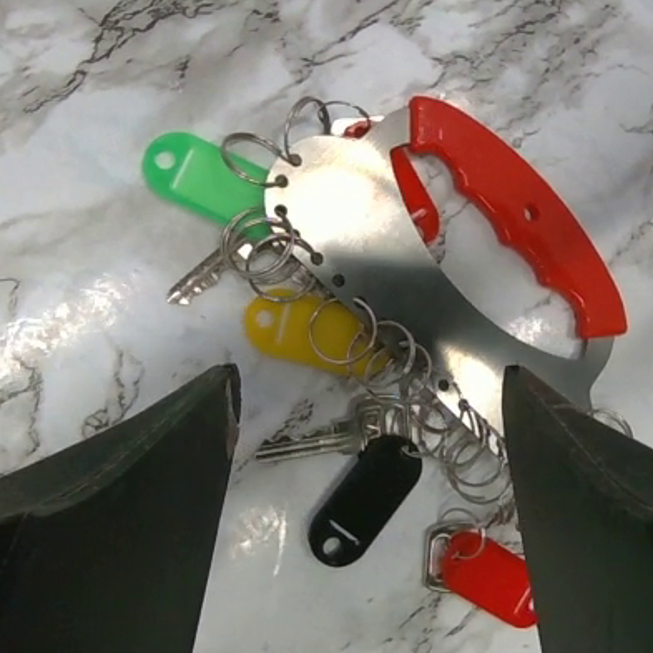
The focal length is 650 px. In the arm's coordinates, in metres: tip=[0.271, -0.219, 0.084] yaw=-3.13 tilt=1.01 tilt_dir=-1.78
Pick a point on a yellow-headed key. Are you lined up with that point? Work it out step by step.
Yellow-headed key: pixel (276, 326)
Where the gripper would land if lowered vertically: (308, 376)
Error right in the picture: about -0.011 m
Error up in the picture: about 0.016 m
Picture right, in the arm's axes = (cos(yaw), sin(yaw)) = (cos(-3.13), sin(-3.13)) = (-1.000, -0.012)
Picture up, in the arm's axes = (-sin(yaw), cos(yaw)) = (0.012, -1.000)
Move = error right * picture right + error up * picture up = -0.011 * (-1.000, -0.012) + 0.016 * (0.012, -1.000) = (0.011, -0.016) m
New position = tip + move = (0.271, -0.219) + (0.011, -0.016) = (0.282, -0.235) m
Distance to move = sqrt(0.011^2 + (-0.016)^2) = 0.019 m
Lined up (within 0.02 m)? 0.019 < 0.02, so yes
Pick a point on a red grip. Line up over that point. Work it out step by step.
Red grip: pixel (527, 213)
Where the gripper would land if lowered vertically: (308, 376)
Error right in the picture: about 0.081 m
Error up in the picture: about 0.060 m
Picture right, in the arm's axes = (cos(yaw), sin(yaw)) = (cos(-3.13), sin(-3.13)) = (-1.000, -0.012)
Picture up, in the arm's axes = (-sin(yaw), cos(yaw)) = (0.012, -1.000)
Move = error right * picture right + error up * picture up = 0.081 * (-1.000, -0.012) + 0.060 * (0.012, -1.000) = (-0.080, -0.061) m
New position = tip + move = (0.271, -0.219) + (-0.080, -0.061) = (0.191, -0.280) m
Distance to move = sqrt((-0.080)^2 + (-0.061)^2) = 0.101 m
Lined up already (within 0.02 m)? 0.101 >= 0.02, so no
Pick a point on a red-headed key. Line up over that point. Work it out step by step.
Red-headed key: pixel (482, 570)
Where the gripper would land if lowered vertically: (308, 376)
Error right in the picture: about 0.062 m
Error up in the picture: about -0.068 m
Picture right, in the arm's axes = (cos(yaw), sin(yaw)) = (cos(-3.13), sin(-3.13)) = (-1.000, -0.012)
Picture up, in the arm's axes = (-sin(yaw), cos(yaw)) = (0.012, -1.000)
Move = error right * picture right + error up * picture up = 0.062 * (-1.000, -0.012) + (-0.068) * (0.012, -1.000) = (-0.063, 0.067) m
New position = tip + move = (0.271, -0.219) + (-0.063, 0.067) = (0.208, -0.152) m
Distance to move = sqrt((-0.063)^2 + 0.067^2) = 0.092 m
Lined up already (within 0.02 m)? 0.092 >= 0.02, so no
